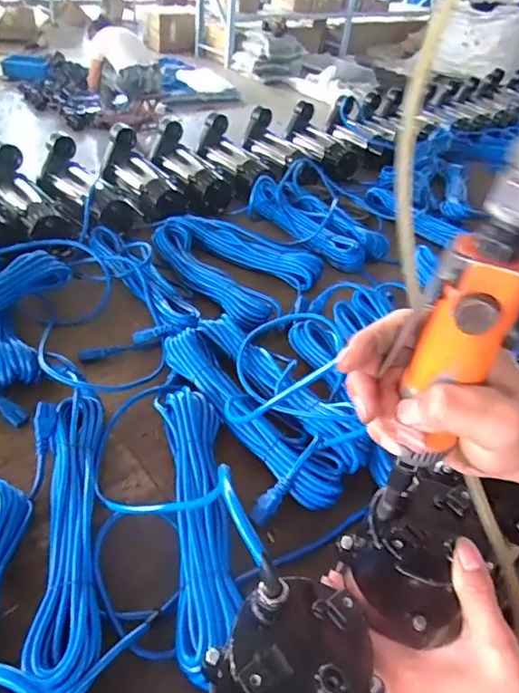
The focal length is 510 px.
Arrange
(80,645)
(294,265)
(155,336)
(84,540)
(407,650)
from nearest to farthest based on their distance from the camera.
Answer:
(407,650), (80,645), (84,540), (155,336), (294,265)

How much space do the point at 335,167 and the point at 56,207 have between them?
833mm

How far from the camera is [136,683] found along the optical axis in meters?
0.46

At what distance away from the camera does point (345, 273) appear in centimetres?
109.3

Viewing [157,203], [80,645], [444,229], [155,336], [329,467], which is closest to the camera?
[80,645]

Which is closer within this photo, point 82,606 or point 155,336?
point 82,606

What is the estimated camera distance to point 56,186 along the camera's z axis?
3.803 ft

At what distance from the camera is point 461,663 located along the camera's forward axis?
12.62 inches

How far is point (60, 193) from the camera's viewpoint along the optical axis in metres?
1.15

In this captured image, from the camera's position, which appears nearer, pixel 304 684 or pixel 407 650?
pixel 304 684

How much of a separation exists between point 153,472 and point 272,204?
0.77 m

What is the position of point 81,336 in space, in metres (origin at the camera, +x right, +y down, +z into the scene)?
(-0.296, -0.017, 0.855)

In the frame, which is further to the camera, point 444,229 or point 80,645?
point 444,229

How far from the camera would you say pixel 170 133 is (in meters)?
1.26

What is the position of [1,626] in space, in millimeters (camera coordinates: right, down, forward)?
(-258, 279, 503)

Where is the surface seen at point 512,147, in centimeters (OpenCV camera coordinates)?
(88.1, -69.6, 182.8)

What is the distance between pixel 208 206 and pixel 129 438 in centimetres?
68.9

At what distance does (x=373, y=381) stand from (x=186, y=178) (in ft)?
3.65

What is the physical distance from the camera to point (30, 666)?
434mm

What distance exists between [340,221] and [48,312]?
65.7 cm

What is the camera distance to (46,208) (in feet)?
3.30

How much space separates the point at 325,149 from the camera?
1.50m

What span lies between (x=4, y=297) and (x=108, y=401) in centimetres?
26.4
